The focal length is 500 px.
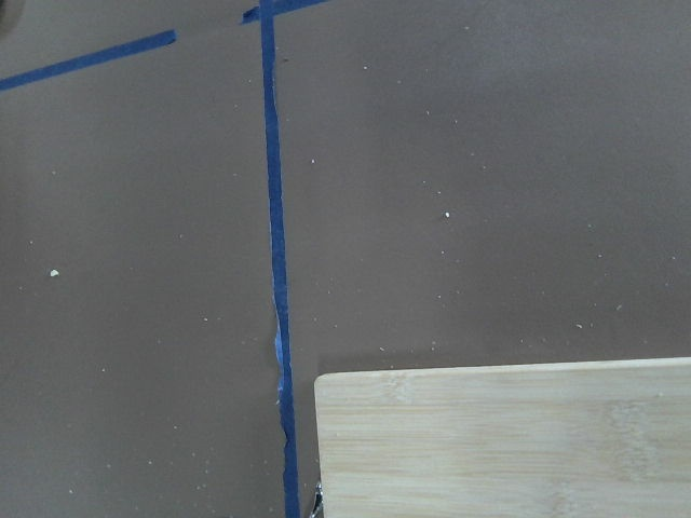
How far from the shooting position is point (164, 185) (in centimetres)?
35.7

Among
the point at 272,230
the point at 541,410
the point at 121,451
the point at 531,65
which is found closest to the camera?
the point at 541,410

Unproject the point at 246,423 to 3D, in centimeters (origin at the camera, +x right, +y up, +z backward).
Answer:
(-6.5, -10.9, -32.6)

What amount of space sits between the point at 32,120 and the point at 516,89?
36.9 cm

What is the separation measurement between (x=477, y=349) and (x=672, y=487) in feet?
0.361

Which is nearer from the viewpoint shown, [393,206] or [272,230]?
[393,206]

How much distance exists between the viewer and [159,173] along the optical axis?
35.9cm

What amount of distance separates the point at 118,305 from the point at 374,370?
197mm

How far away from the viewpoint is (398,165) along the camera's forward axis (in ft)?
0.998

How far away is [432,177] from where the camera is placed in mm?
297

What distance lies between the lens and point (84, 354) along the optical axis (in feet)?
1.220

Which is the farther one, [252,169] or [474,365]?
[252,169]

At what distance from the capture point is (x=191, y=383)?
0.341 m

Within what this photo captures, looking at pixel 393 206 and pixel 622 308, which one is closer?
pixel 622 308

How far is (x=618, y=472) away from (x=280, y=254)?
8.76 inches

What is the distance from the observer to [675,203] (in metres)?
0.257

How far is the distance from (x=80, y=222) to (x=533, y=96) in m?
0.330

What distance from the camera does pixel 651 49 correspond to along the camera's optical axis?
0.264 metres

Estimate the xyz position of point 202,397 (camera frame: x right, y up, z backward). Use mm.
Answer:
(-98, -95, -338)

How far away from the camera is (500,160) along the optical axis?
0.936 feet

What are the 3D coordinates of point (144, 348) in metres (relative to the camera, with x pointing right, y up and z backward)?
(-0.144, -0.065, -0.355)

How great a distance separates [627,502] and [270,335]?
0.215 meters

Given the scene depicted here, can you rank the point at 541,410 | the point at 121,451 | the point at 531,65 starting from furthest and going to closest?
1. the point at 121,451
2. the point at 531,65
3. the point at 541,410
